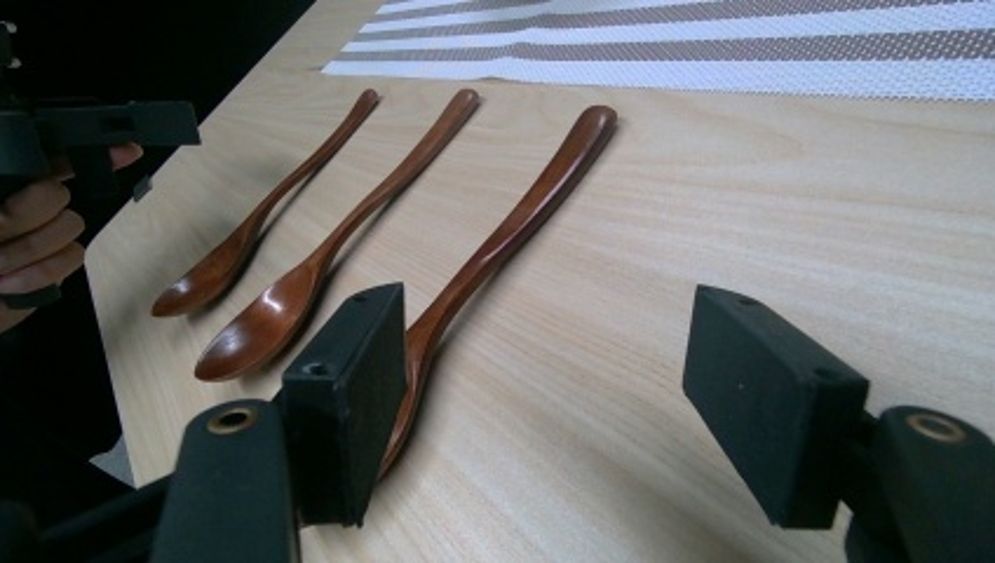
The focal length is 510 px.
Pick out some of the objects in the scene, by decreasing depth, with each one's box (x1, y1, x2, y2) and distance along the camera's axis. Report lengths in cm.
- brown wooden spoon: [150, 89, 380, 317], 28.9 cm
- brown wooden spoon: [195, 89, 479, 382], 22.1 cm
- brown wooden spoon: [380, 106, 617, 476], 18.7 cm
- striped placemat: [324, 0, 995, 101], 14.1 cm

